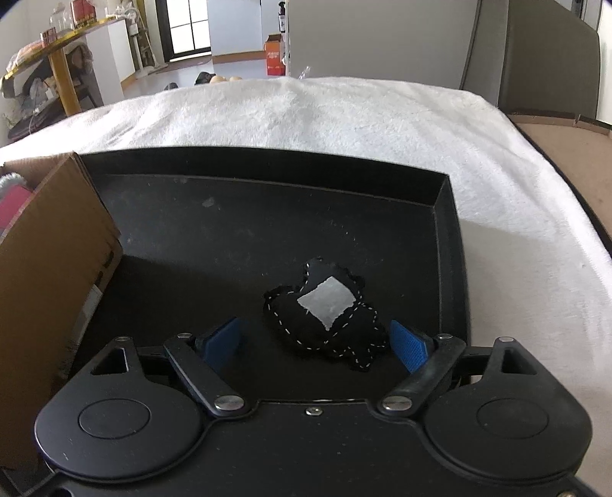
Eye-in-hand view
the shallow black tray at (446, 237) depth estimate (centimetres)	17.1
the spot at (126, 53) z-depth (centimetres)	165.3
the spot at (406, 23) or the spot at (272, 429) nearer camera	spot at (272, 429)
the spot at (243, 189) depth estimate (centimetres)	21.9
